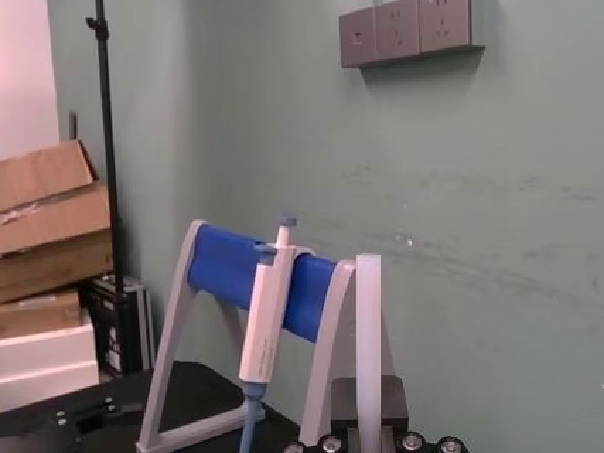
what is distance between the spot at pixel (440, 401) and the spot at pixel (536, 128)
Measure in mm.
approx 456mm
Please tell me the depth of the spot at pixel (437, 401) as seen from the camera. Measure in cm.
It's about 89.2cm away.
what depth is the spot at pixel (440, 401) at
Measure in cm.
Roughly 88.9cm from the viewpoint.
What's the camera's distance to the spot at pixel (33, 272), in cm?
Its depth is about 180.0cm.
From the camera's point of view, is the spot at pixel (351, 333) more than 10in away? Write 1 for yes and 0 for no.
1
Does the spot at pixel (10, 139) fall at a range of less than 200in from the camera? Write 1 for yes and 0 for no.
1
